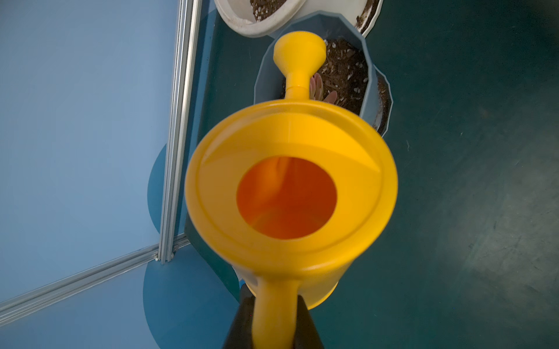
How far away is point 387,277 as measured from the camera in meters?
0.318

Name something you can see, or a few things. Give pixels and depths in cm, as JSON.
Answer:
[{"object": "yellow watering can", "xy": [272, 135], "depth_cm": 8.8}]

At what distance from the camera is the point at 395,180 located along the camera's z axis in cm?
7.4

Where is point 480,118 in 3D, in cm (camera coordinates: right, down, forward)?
(23.3, -7.5, 22.2)

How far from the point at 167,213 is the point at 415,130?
1.960 ft

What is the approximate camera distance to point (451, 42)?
0.224 m

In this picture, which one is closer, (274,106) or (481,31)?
(274,106)

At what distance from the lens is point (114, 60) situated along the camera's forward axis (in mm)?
347

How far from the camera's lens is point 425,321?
298 millimetres

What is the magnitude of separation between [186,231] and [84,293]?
29.2cm

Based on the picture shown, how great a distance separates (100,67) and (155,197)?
338 millimetres

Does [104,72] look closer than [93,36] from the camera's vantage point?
No

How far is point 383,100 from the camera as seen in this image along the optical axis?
262 millimetres

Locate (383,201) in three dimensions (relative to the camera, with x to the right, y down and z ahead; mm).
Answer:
(39, 4, 71)

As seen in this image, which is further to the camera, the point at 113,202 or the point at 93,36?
the point at 113,202

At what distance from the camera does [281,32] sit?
0.694 feet

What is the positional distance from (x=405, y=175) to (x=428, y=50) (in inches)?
5.72

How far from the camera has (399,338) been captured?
0.326 meters
